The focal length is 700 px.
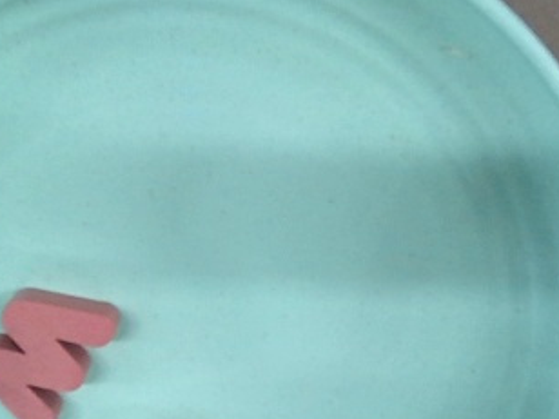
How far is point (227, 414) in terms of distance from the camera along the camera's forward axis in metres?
0.170

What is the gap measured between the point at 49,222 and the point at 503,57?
100 mm

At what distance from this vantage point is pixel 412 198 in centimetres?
16.0

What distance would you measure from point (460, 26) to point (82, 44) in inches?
2.95

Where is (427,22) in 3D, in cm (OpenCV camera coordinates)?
(2.8, -3.6, 14.0)

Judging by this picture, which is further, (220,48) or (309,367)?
(309,367)

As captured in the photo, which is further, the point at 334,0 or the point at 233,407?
the point at 233,407

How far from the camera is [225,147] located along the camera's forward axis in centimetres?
15.4

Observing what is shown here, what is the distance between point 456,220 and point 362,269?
0.024m

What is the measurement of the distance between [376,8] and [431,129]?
0.096ft

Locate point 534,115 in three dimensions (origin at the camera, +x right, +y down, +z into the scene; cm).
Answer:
(5.0, -1.8, 14.2)

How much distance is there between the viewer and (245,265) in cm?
16.1

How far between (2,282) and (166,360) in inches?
1.66

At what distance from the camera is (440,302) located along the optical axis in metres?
0.167

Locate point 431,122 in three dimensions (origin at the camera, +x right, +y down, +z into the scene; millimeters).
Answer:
(32, -18, 154)

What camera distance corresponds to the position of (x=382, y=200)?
0.524 ft

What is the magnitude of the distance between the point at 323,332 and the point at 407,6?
0.075m

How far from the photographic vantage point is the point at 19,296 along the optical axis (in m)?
0.156

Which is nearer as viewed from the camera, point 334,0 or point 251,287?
point 334,0

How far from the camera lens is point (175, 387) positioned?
0.167 metres

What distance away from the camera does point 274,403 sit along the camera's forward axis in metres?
0.171
